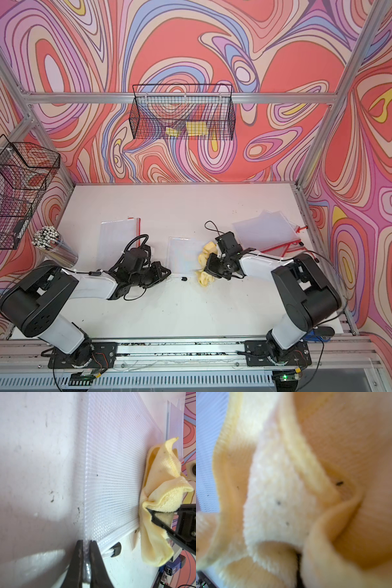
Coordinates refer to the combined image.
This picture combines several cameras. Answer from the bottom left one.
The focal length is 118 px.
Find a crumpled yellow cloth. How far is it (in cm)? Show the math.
Location: (162, 490)
Endpoints: (140, 494), (180, 506)
Size in the image = sqrt((180 - 140)^2 + (506 - 494)^2) = 42 px
True size: about 6.0 cm
Distance = focal length * true size / size in the image = 118 * 6.0 / 42 = 16.9 cm
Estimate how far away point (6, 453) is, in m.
0.06
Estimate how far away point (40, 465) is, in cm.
6.6
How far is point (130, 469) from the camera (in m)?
0.14
